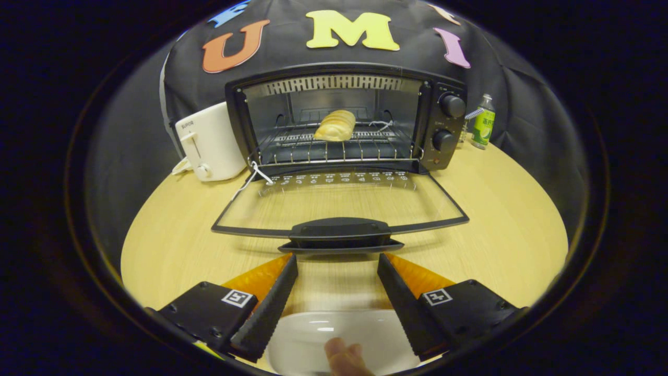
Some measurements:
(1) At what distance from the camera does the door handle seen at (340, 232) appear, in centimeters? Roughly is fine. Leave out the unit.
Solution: 13
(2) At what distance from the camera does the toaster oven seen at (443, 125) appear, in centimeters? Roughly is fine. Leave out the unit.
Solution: 19
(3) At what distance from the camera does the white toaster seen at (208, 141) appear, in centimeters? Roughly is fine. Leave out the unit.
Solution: 21
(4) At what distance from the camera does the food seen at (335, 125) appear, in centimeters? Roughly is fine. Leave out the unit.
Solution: 20
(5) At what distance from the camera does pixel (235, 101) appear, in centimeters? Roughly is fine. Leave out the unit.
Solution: 16
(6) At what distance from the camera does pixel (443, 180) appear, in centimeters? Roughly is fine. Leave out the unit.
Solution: 25
